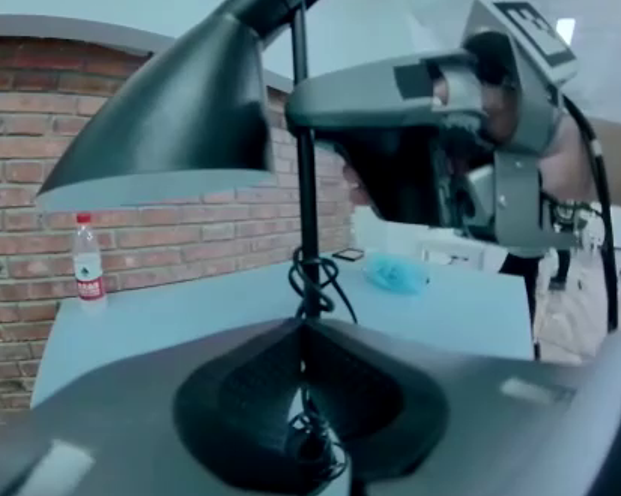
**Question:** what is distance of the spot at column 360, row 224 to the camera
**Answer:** 48.7 in.

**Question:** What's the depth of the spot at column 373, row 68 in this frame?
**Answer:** 3.4 in.

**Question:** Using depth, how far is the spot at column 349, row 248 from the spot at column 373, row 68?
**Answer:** 42.1 in.

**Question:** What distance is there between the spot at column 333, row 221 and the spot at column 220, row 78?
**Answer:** 40.8 in.

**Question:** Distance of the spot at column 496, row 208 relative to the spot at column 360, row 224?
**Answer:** 45.5 in.

